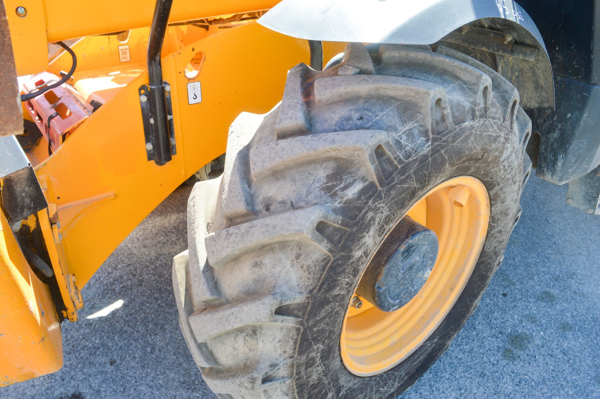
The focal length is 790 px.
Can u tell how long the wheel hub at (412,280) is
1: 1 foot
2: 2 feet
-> 2: 2 feet
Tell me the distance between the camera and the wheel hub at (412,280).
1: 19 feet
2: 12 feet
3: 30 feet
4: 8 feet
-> 4: 8 feet
